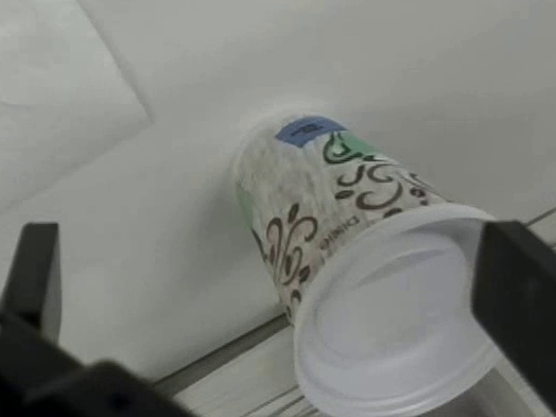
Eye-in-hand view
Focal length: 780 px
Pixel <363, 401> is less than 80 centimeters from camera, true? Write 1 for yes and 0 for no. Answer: 1
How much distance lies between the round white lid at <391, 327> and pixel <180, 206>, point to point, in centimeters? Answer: ~11.8 centimeters
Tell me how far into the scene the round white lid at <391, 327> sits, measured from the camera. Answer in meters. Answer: ~0.312 meters
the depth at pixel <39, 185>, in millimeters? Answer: ~341 millimeters
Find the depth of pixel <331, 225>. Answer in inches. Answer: ~11.6 inches
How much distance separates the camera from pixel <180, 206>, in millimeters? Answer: ~376 millimeters
